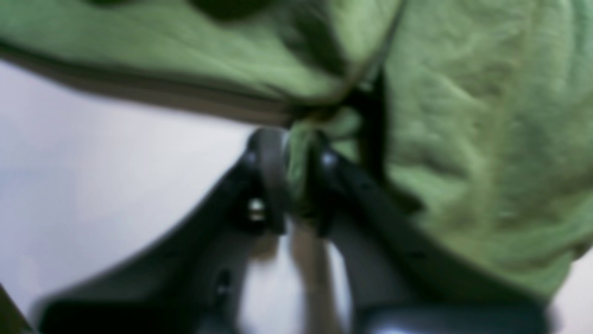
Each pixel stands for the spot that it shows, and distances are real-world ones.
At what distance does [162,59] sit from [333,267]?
0.360ft

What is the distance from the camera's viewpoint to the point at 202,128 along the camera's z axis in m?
0.107

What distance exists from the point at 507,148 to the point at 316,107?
0.259 feet

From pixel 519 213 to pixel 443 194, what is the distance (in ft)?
0.123

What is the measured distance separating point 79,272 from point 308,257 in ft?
0.311

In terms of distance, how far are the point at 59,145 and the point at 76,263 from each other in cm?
4.9

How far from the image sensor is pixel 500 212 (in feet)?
0.337

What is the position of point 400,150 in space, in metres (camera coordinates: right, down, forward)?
(0.039, -0.006, 0.097)

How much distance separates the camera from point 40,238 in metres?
0.102

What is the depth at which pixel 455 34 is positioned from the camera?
0.310 ft

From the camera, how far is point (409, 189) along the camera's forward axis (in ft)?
0.313

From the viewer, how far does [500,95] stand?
99mm

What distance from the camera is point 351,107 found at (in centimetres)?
10.5

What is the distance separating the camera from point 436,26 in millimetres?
95

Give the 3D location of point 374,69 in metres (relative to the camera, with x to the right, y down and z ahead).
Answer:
(0.030, -0.039, 0.100)

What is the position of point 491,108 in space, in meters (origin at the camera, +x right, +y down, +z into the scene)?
(0.076, -0.023, 0.099)

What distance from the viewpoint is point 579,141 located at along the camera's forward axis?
0.318 ft

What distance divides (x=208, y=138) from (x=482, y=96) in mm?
111
